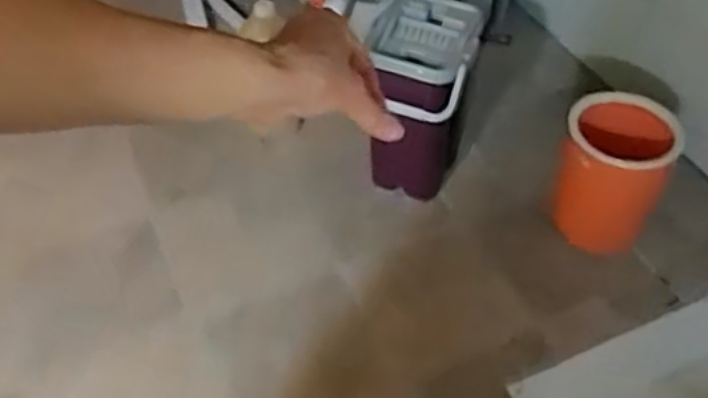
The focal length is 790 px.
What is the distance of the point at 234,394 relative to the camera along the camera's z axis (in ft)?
4.63

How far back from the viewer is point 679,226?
1.65 metres

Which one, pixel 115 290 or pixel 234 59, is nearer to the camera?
pixel 234 59

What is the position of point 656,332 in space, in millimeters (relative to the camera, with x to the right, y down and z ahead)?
(598, 264, 1519)

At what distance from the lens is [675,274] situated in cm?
163.7

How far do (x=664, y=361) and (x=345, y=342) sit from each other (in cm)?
63.2

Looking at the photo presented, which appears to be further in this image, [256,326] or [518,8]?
[518,8]

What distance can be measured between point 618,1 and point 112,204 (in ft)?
4.14

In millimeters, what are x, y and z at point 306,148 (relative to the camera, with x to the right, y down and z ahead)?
(-103, -113, 1758)

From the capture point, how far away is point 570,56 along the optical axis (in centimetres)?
202.9

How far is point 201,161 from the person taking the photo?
1.74m

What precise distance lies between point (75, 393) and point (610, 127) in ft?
3.66

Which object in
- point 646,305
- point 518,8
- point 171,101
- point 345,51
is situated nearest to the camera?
point 171,101

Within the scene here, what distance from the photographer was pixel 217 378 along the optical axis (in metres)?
1.44

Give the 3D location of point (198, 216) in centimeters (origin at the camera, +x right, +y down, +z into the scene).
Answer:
(-31.9, 3.5, 167.1)

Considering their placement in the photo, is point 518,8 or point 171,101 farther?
point 518,8

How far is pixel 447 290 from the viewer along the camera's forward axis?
1.55 m

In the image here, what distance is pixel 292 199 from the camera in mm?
1683

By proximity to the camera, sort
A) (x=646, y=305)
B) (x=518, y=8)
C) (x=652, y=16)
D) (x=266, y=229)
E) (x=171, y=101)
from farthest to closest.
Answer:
1. (x=518, y=8)
2. (x=652, y=16)
3. (x=266, y=229)
4. (x=646, y=305)
5. (x=171, y=101)

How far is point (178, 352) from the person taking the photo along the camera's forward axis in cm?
147.5

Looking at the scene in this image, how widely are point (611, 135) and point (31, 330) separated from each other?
122.9 centimetres

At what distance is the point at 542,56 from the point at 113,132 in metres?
1.09

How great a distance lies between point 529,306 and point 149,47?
1.23 metres
